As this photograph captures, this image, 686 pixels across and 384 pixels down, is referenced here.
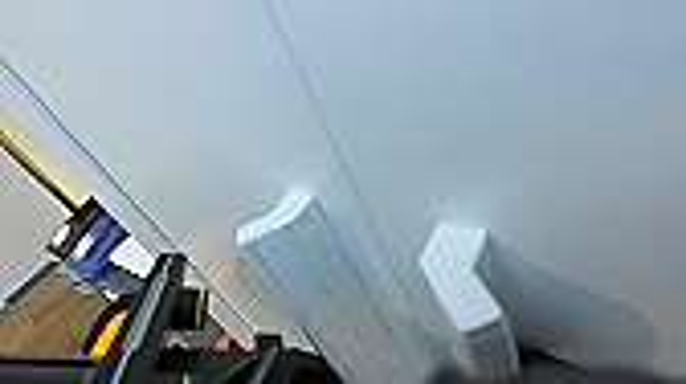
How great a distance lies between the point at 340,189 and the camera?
122 mm

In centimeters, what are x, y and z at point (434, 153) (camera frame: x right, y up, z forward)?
(2.5, 1.0, 8.8)

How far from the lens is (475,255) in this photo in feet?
0.297

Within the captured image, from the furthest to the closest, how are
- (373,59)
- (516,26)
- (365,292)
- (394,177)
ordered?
(365,292) → (394,177) → (373,59) → (516,26)

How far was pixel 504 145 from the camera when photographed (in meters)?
0.075

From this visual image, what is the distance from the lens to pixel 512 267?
0.096 metres

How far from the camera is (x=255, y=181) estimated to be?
159mm

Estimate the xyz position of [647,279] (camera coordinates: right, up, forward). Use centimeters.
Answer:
(6.6, -1.8, 7.5)

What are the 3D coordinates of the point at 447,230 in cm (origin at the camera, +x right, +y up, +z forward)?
(3.2, -1.0, 10.0)

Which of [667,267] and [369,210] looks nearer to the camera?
[667,267]

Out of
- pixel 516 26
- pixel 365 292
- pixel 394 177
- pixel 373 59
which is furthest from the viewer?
pixel 365 292

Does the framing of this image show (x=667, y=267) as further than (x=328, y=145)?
No

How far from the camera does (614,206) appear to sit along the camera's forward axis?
6.9cm

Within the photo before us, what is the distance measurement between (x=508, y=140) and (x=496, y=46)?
2.0cm

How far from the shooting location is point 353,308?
15.7cm

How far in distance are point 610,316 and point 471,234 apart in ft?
0.122

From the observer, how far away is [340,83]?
0.301 feet

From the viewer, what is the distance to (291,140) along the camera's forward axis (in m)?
0.121

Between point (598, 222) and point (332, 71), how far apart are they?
69 mm

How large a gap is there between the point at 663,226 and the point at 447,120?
0.045m

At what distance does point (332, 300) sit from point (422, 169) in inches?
3.18

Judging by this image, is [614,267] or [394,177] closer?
[614,267]
